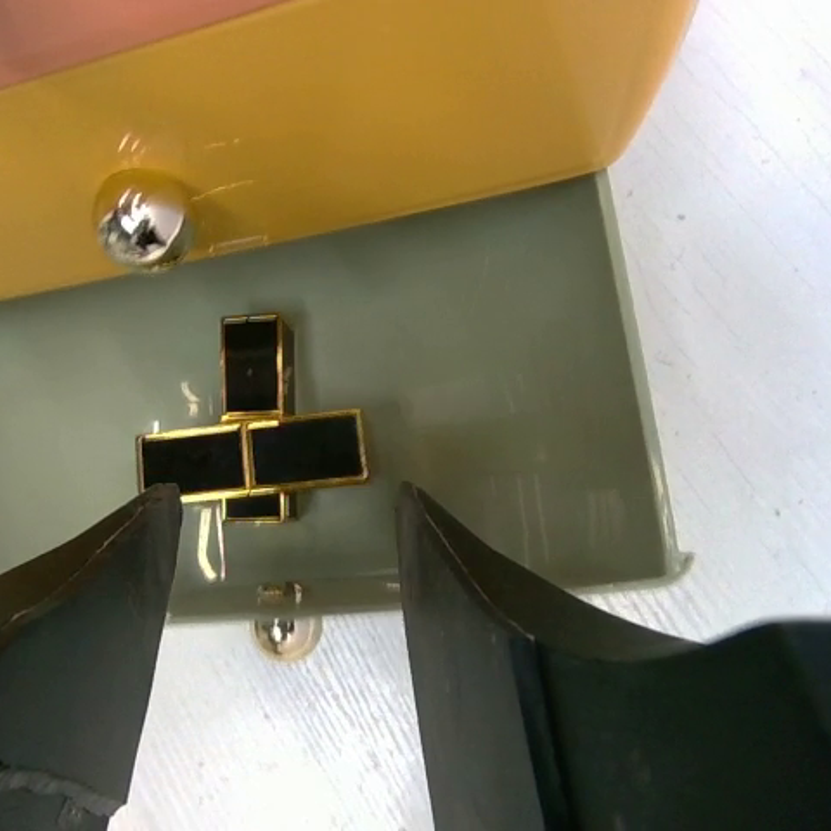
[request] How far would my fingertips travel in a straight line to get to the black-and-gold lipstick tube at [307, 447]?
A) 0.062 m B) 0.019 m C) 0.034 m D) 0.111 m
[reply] A) 0.062 m
